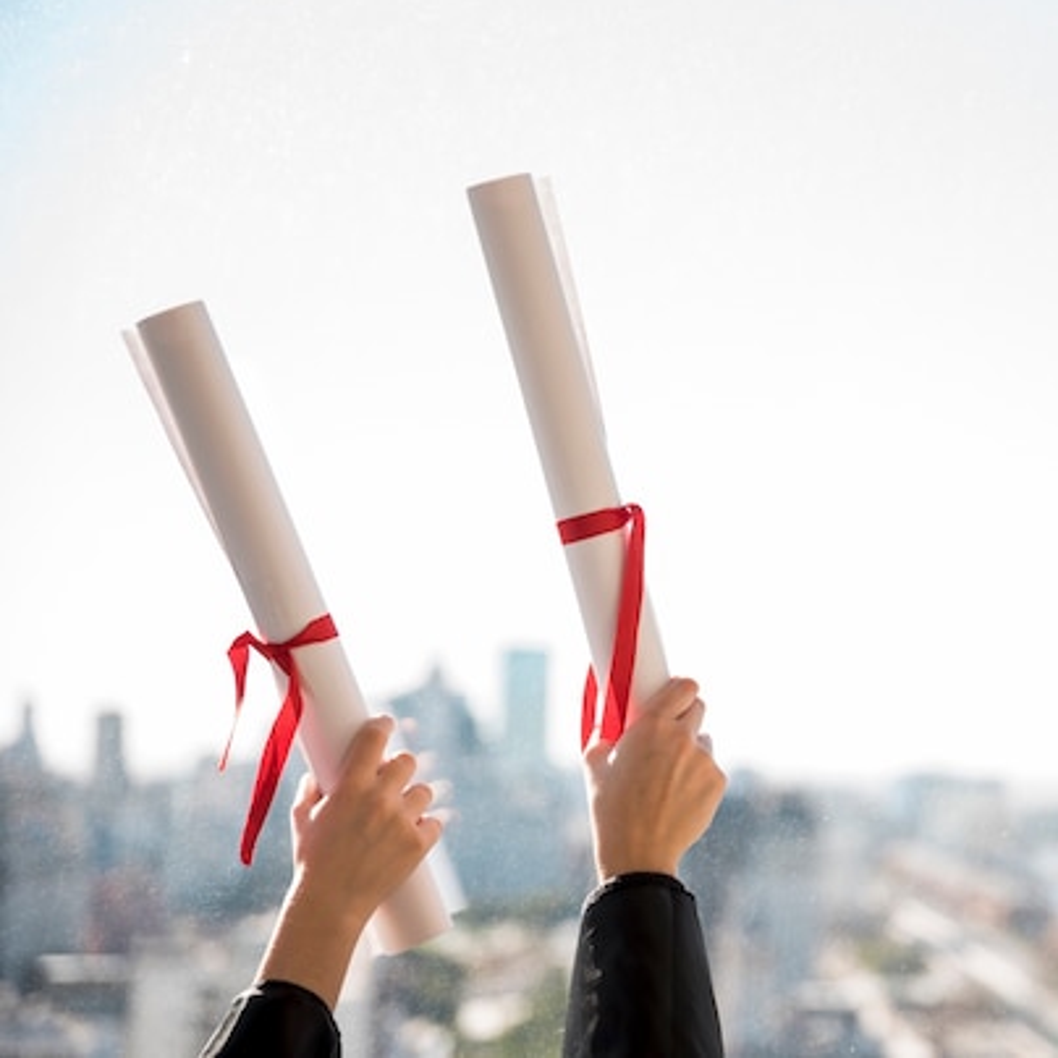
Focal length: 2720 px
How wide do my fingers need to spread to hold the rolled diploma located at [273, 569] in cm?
around 4 cm

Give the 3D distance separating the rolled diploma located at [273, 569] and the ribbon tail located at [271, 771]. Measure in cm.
around 13 cm

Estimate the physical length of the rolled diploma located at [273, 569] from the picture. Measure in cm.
around 41 cm

